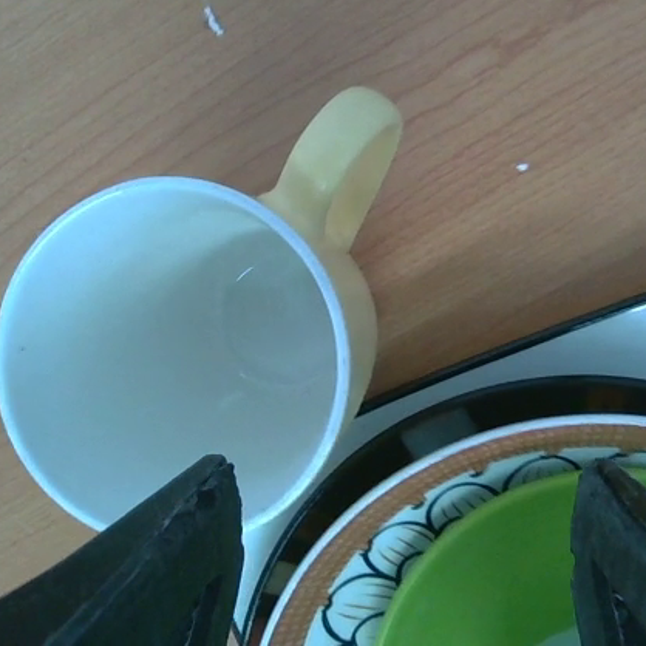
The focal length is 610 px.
> Which sideways direction, right or left, would bring the gripper nearer to the cup at (186, 320) as the camera sees it?
Left
> If the image were cropped to keep only x < width / 2, would the cup at (186, 320) be cut out?
No
